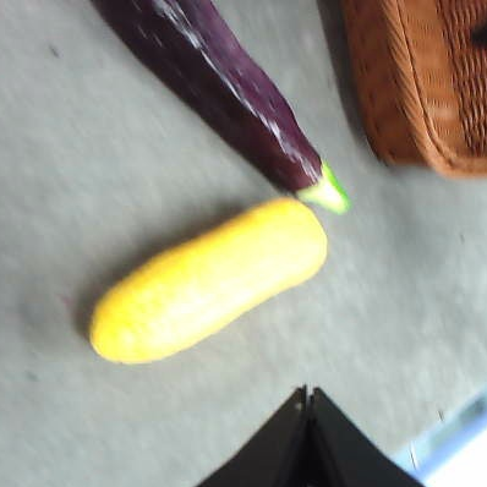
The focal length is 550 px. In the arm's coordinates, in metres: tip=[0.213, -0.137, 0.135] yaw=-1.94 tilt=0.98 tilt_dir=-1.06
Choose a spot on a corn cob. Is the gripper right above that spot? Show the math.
Corn cob: at (207, 282)
Where the gripper would land: (85, 441)
Offset right in the picture ≈ 0.030 m
Offset up in the picture ≈ 0.065 m
Picture right, in the arm's axes = (cos(yaw), sin(yaw)) = (cos(-1.94), sin(-1.94)) = (-0.361, -0.933)
Picture up, in the arm's axes = (-sin(yaw), cos(yaw)) = (0.933, -0.361)
Move = offset right · picture right + offset up · picture up = 0.030 · (-0.361, -0.933) + 0.065 · (0.933, -0.361) = (0.050, -0.051) m
Goal = tip + move = (0.213, -0.137) + (0.050, -0.051) = (0.263, -0.188) m
Length of the move = √(0.050² + (-0.051)²) = 0.071 m
Lined up (within 0.02 m)? 0.071 ≥ 0.02, so no
